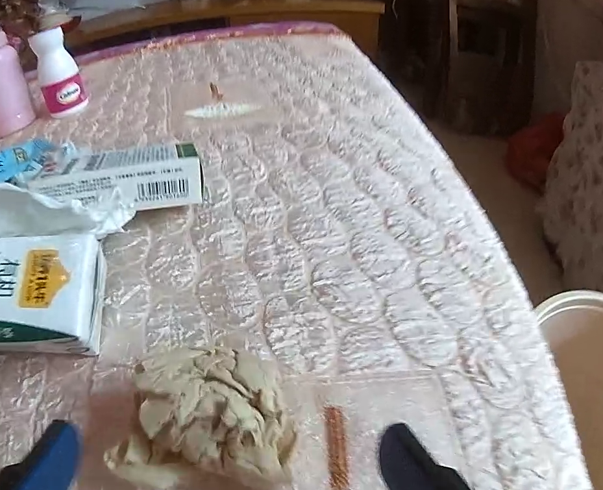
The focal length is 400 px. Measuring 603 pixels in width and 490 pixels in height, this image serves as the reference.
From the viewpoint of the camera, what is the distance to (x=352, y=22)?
126.0 centimetres

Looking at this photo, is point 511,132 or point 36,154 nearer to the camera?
point 36,154

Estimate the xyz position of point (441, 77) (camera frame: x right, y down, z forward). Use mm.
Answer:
(495, -579, 1228)

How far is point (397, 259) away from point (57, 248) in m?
0.168

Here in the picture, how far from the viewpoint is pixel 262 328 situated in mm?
176

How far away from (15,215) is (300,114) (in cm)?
26.0

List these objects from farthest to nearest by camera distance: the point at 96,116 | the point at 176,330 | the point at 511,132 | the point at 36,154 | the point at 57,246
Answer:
1. the point at 511,132
2. the point at 96,116
3. the point at 36,154
4. the point at 176,330
5. the point at 57,246

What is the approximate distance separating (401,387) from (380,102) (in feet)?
0.970

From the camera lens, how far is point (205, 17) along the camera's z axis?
1.215m

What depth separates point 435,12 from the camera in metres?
1.145

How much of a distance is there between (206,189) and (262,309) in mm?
110

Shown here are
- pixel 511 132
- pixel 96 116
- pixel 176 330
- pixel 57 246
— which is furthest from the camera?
pixel 511 132

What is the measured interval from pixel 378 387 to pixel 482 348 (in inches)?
2.25

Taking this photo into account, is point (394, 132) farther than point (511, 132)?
No

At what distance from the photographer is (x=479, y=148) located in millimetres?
1241

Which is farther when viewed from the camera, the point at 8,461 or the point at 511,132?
the point at 511,132

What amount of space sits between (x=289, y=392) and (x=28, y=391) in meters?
0.122

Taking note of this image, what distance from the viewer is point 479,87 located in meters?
1.204

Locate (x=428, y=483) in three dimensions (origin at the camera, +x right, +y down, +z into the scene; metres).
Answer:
(0.030, 0.050, 0.073)

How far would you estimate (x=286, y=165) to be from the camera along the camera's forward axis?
11.06 inches

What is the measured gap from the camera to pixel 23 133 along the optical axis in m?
0.372

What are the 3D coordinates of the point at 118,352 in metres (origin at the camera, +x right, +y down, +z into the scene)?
(-0.083, 0.048, 0.164)

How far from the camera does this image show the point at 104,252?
21.3 centimetres
